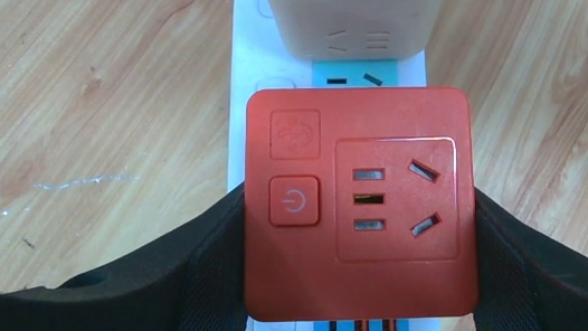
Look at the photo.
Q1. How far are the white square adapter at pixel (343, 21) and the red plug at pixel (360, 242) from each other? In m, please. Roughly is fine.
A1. Around 0.07 m, point to point.

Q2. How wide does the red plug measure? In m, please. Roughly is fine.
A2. Maybe 0.06 m.

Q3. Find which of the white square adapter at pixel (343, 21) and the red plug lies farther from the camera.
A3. I think the white square adapter.

